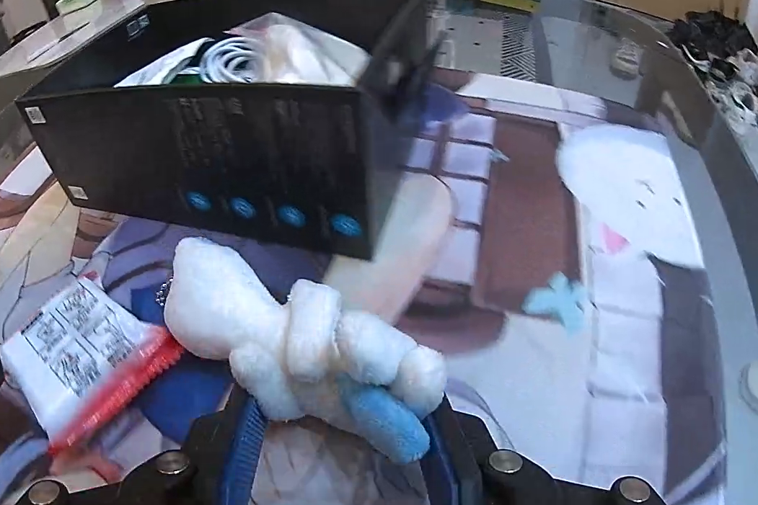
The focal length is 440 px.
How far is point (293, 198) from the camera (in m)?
0.158
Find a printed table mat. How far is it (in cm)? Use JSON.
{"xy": [567, 233], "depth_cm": 17.2}
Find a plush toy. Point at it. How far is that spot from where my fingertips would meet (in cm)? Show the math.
Where the fingertips would meet: pixel (341, 393), depth ≈ 12.9 cm
Plush toy: pixel (309, 341), depth ≈ 10.5 cm
Ahead = object depth - fingertip depth = 10.5 - 12.9 = -2.4 cm
Right of the fingertips ≈ -0.8 cm
Down from the fingertips ≈ -2.0 cm
Total distance = √(ahead² + right² + down²) = √((-2.4)² + (-0.8)² + (-2.0)²) = 3.2 cm
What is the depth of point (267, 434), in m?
0.133
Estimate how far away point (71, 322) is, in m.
0.137
